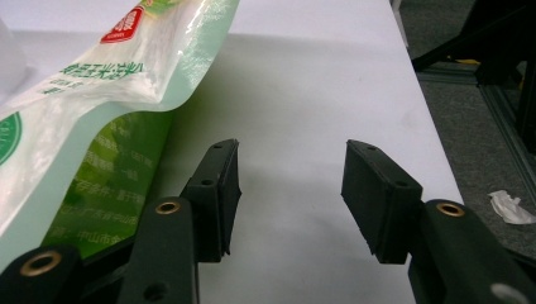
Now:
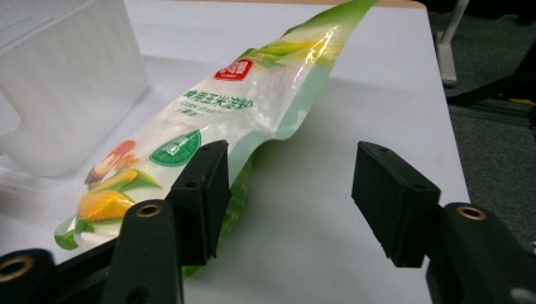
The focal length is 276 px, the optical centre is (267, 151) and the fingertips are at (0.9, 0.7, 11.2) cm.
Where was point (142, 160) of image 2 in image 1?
out of view
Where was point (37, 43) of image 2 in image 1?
out of view
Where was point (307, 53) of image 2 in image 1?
out of view
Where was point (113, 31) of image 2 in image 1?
out of view
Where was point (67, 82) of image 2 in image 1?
out of view
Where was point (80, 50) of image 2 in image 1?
out of view
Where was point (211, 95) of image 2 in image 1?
[94, 66]
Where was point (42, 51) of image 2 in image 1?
out of view
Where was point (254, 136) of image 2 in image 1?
[109, 109]
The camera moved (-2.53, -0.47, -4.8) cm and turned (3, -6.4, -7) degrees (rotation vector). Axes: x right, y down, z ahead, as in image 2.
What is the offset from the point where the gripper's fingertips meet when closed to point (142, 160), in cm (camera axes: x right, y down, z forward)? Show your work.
Same point in image 1: out of view, so can't triangulate
Depth: about 14.2 cm
Right of the camera = (x - centre x) * depth / focal length = (142 - 267) * 14.2 / 276 = -6.4 cm
Down from the camera = (y - centre y) * depth / focal length = (160 - 151) * 14.2 / 276 = 0.5 cm
Offset = (right, down, depth) - fingertips = (-6.4, 0.5, 14.2) - (0.9, 0.7, 11.2) = (-7.3, -0.2, 3.0) cm
Between the fingers? no
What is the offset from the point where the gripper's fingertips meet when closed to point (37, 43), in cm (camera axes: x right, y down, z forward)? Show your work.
Same point in image 1: out of view, so can't triangulate
Depth: about 15.5 cm
Right of the camera: about -13.1 cm
Down from the camera: about -6.1 cm
Offset = (right, down, depth) - fingertips = (-13.1, -6.1, 15.5) - (0.9, 0.7, 11.2) = (-14.0, -6.8, 4.3) cm
Between the fingers? no
